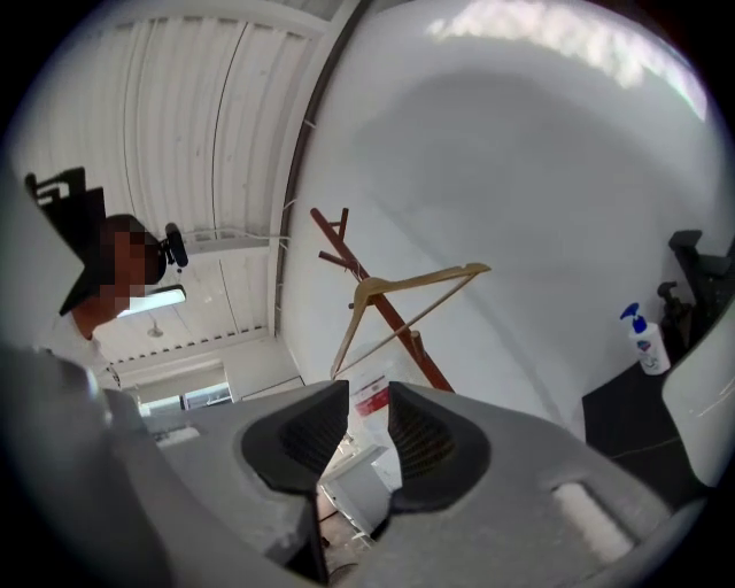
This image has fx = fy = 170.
From the lens, pixel (281, 317) is about 8 ft away.
From the lens, pixel (276, 184) is about 4 ft away.
From the lens, pixel (224, 304) is about 7 ft away.
From the lens, pixel (330, 301) is about 4 ft away.
From the lens, pixel (269, 193) is about 5 ft away.
From the lens, pixel (418, 265) is about 2 ft away.
